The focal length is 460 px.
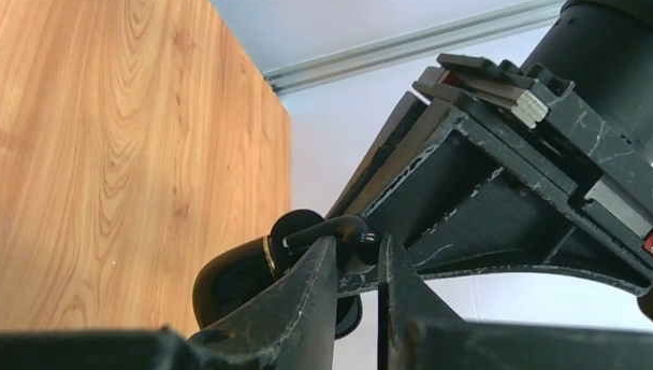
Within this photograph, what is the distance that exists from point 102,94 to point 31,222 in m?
0.122

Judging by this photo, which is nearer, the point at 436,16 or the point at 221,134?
the point at 221,134

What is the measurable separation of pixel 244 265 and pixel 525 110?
0.302ft

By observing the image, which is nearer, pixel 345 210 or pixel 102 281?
pixel 345 210

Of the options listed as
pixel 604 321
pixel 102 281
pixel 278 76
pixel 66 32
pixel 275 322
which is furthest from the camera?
pixel 278 76

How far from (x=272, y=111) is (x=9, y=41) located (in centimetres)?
41.6

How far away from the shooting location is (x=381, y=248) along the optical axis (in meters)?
0.134

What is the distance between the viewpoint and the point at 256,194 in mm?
588

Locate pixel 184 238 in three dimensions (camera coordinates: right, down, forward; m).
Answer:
(-0.127, 0.048, 0.428)

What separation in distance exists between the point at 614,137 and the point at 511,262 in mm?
54

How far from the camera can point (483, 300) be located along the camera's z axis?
53.2 cm

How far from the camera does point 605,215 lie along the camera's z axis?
0.137 metres

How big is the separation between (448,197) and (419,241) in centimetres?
1.8

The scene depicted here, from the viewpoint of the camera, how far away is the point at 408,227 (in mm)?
155

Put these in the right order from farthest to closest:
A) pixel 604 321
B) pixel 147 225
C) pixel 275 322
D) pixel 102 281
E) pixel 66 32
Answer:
pixel 604 321 → pixel 147 225 → pixel 66 32 → pixel 102 281 → pixel 275 322

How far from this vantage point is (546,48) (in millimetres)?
150

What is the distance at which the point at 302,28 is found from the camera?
708mm

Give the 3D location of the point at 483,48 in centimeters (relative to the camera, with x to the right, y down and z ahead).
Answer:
(24.3, -21.0, 69.6)

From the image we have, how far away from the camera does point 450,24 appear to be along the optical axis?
0.703 m

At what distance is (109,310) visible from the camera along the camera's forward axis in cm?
32.6

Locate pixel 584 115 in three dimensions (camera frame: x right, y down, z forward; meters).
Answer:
(0.071, -0.019, 0.121)

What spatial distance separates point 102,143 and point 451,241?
296 mm
